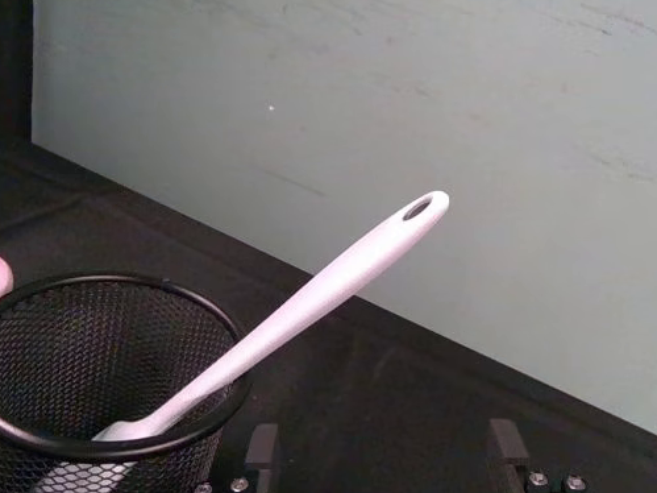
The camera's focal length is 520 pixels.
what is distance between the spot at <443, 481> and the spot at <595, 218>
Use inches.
18.5 inches
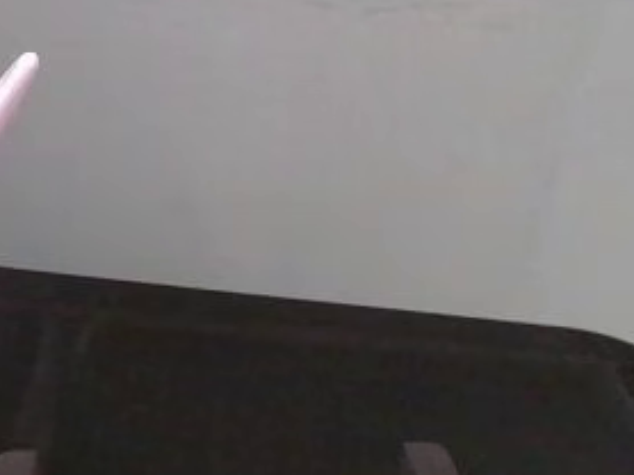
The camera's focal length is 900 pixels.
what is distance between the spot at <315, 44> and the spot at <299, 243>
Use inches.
7.5 inches
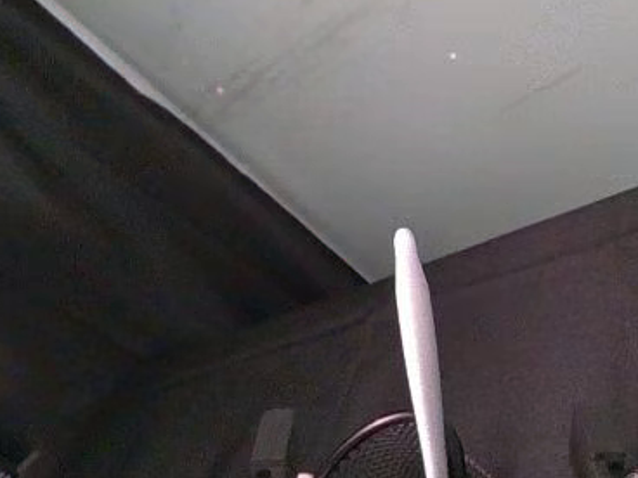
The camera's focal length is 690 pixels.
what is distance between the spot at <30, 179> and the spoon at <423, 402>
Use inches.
34.6 inches
